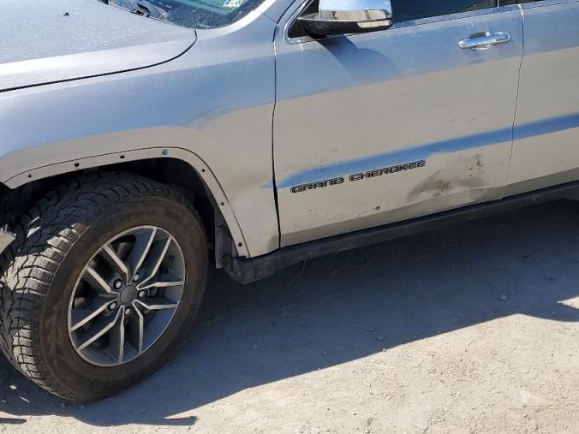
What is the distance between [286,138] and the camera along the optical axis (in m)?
3.21

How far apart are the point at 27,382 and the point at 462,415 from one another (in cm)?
169

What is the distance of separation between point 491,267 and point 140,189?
2089mm

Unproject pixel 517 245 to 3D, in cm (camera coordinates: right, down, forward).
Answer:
(125, 15, 462)

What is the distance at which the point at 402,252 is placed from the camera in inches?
177

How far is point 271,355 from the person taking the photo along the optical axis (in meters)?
3.58

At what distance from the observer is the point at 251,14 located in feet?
10.5

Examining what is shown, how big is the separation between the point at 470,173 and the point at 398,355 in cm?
87

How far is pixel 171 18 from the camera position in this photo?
337 centimetres

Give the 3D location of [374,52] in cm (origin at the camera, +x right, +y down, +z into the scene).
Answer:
(34, -66, 332)

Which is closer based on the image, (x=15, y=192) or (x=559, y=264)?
(x=15, y=192)

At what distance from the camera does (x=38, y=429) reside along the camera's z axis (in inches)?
123

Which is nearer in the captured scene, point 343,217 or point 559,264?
point 343,217

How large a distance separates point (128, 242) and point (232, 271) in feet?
1.54

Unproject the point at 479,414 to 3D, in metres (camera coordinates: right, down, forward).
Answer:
(0.71, 0.74, 3.21)

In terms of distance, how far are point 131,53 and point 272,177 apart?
710mm

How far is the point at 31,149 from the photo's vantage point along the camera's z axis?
2.75 m

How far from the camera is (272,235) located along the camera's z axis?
3.37m

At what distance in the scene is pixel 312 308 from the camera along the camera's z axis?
394cm

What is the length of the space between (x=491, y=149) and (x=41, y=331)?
2053 mm
